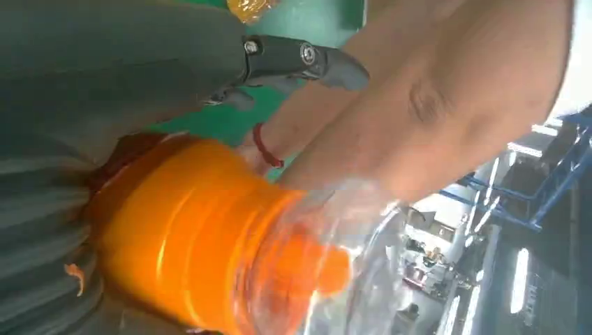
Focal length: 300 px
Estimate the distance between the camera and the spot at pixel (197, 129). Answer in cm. Looking through the camera, the spot at pixel (197, 129) is about 39.7 cm away.
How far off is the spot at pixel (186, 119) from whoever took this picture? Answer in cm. Looking through the camera, the spot at pixel (186, 119) is about 37.9 cm away.
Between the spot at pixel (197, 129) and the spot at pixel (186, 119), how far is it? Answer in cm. The direct distance between the spot at pixel (186, 119) and the spot at pixel (197, 129) works out to 2.2 cm.
